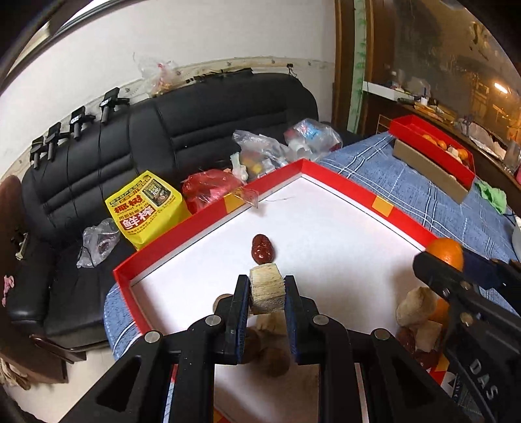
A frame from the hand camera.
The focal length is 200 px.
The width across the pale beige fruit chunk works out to 0.018 meters.
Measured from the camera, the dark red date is 0.169 meters away.
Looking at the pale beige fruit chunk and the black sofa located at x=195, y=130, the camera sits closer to the pale beige fruit chunk.
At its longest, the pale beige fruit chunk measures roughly 0.029 meters.
